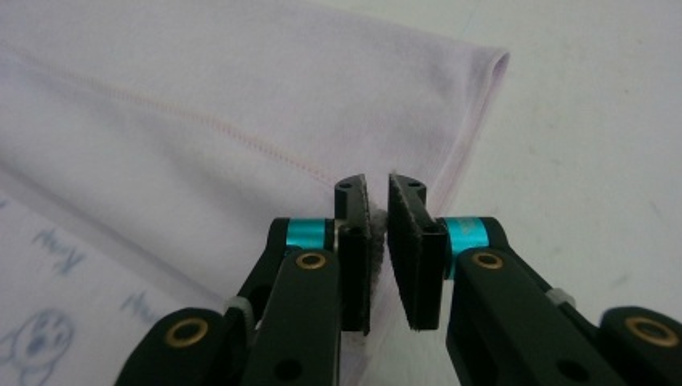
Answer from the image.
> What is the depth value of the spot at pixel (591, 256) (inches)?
5.2 in
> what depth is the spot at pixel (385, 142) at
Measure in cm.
17.0 cm
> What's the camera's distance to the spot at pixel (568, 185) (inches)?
6.0 in
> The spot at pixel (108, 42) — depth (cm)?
23.1 cm
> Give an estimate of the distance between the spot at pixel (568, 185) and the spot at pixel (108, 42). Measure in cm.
28.4 cm
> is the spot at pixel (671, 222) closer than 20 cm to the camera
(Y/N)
Y
